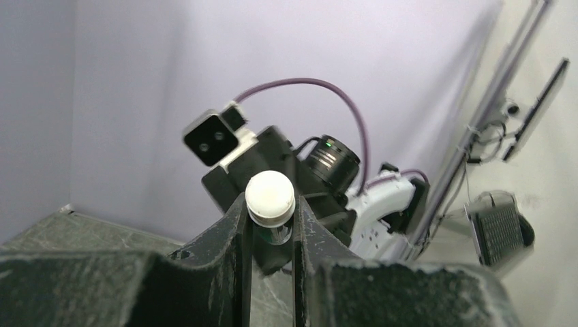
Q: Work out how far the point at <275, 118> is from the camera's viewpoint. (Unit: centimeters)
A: 79.5 centimeters
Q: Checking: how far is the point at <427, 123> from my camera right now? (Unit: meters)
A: 0.811 meters
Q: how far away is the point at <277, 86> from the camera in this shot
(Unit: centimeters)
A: 76.5 centimeters
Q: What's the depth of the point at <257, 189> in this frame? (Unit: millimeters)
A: 112 millimeters
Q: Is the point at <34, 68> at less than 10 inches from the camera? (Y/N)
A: N
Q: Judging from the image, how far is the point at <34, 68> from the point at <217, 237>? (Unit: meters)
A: 0.809 meters
